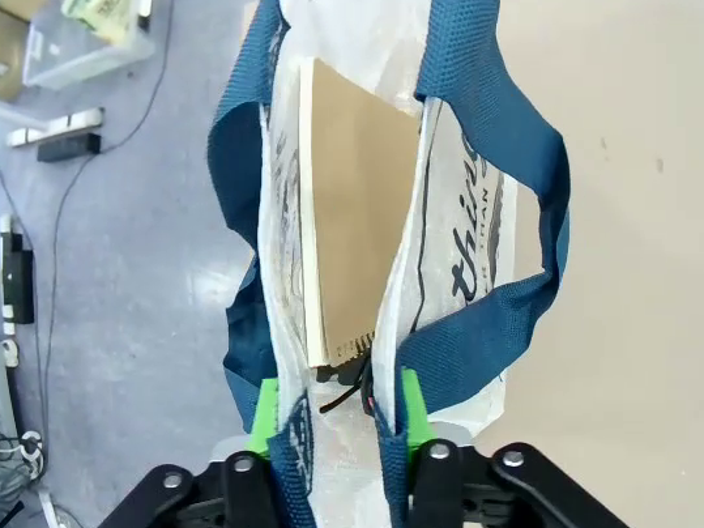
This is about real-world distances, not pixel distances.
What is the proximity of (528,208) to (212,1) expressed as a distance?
156.9cm

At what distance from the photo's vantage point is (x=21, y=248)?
1.695m

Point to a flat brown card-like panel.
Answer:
[354, 222]

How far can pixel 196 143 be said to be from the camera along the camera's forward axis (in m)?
1.499

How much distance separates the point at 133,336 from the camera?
5.170 ft

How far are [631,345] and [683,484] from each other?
0.553ft

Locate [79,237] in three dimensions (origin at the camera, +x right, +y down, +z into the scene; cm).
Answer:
(-106.0, -11.9, 162.3)

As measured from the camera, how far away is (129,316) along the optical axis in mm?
1578

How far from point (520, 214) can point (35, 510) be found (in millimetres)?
2502

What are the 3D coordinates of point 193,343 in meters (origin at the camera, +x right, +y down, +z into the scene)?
(-0.537, 0.262, 1.519)

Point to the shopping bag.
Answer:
[459,242]

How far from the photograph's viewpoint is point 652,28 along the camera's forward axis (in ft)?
1.145

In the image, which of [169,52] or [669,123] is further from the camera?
[169,52]

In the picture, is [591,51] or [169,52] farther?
[169,52]

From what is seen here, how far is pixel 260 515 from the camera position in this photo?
0.284 ft

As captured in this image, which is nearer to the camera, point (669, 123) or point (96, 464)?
point (669, 123)

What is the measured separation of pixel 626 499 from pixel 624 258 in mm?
237

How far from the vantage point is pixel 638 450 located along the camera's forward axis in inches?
14.31

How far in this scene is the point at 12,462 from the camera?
63.20 inches
